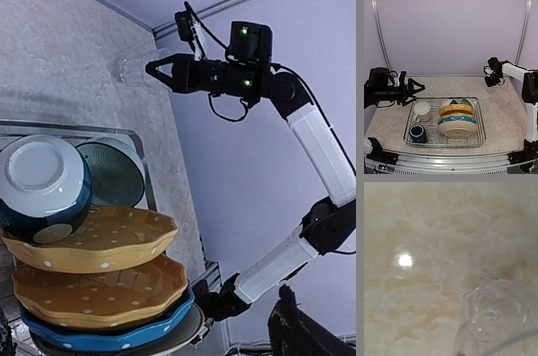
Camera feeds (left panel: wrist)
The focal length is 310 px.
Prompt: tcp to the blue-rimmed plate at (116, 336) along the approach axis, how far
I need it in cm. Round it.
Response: 8

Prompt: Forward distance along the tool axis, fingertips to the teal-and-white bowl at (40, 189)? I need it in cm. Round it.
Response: 17

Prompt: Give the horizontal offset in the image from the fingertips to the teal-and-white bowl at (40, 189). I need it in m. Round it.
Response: 0.08 to the left

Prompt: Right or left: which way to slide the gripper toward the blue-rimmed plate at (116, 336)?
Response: left

